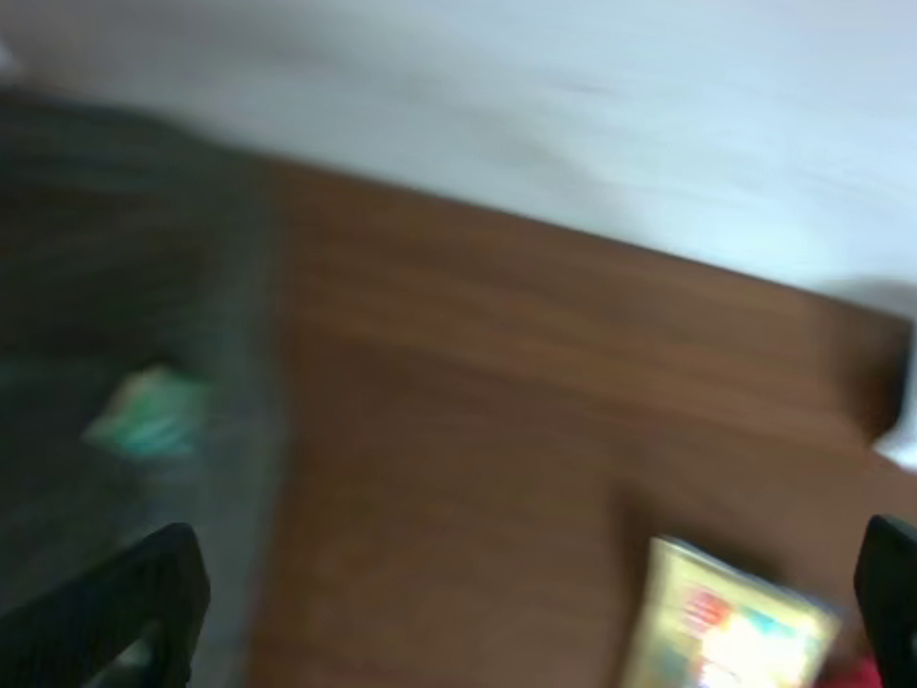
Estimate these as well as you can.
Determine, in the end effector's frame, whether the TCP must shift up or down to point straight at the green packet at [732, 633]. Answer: down
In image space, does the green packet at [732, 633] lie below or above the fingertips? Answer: below
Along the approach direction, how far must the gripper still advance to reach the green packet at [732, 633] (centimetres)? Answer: 24.2 cm
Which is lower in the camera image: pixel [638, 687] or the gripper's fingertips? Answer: pixel [638, 687]
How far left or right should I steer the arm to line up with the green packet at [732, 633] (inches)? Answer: right: 5.3 in
